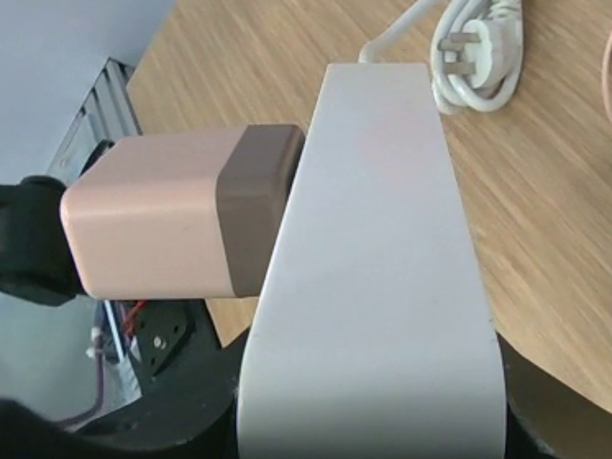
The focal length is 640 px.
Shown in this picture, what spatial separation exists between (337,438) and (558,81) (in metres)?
0.297

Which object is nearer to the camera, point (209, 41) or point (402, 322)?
point (402, 322)

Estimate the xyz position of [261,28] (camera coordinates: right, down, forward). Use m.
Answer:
(-0.036, -0.170, 0.553)

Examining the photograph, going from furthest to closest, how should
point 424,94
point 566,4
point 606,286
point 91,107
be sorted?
1. point 91,107
2. point 566,4
3. point 606,286
4. point 424,94

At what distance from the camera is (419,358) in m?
0.074

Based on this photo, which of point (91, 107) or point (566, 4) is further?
point (91, 107)

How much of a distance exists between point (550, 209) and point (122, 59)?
0.630m

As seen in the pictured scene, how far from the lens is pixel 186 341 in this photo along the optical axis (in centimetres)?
52.7

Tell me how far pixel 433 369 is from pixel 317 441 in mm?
15

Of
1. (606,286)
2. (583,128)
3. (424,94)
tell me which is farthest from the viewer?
(583,128)

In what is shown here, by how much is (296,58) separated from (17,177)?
0.514 m

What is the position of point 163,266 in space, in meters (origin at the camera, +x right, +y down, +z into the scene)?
(-0.028, 0.007, 0.131)

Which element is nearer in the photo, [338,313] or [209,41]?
[338,313]

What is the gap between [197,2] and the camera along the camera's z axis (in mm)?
655

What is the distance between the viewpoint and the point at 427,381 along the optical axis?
72mm

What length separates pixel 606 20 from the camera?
307 millimetres

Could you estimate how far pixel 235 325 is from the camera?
19.32 inches

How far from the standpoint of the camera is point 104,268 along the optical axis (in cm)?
13.5

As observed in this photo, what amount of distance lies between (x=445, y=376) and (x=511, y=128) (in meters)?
0.291

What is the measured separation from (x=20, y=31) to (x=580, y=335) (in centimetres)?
68.3

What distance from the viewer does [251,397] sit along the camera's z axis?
7.4cm

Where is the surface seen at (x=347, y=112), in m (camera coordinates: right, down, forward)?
(0.010, -0.027, 0.150)

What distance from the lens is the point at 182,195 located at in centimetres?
12.4
